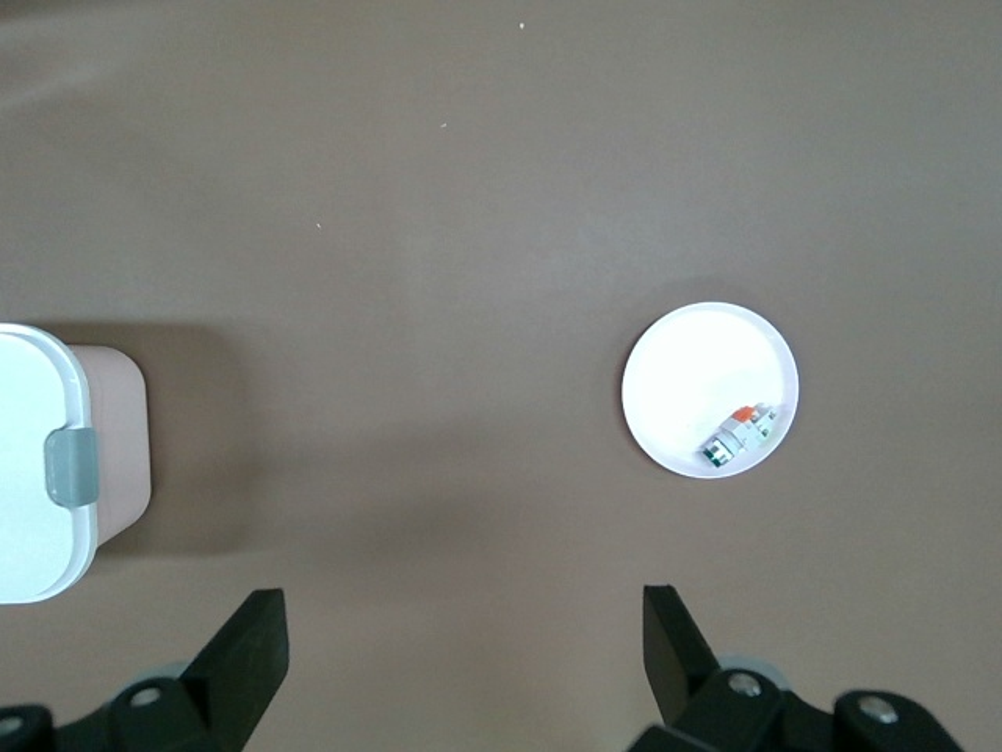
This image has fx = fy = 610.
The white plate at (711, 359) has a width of 18.4 cm.
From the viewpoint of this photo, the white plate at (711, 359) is 63.9 cm away.
